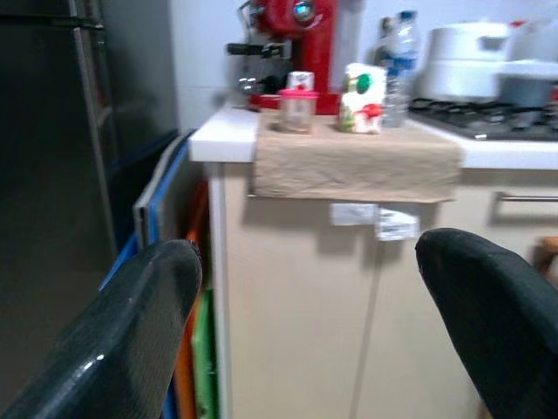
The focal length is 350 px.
Hey, how wide's the pink-lidded container?
(A) 109 mm
(B) 426 mm
(C) 216 mm
(D) 55 mm
Answer: (D) 55 mm
Tell me how far into the scene the pink-lidded container sits, measured from the camera.
(A) 1756 mm
(B) 987 mm
(C) 555 mm
Answer: (C) 555 mm
Which is at a greater distance from the camera, the red coffee machine or the beige cloth?
(A) the red coffee machine
(B) the beige cloth
Answer: (A) the red coffee machine
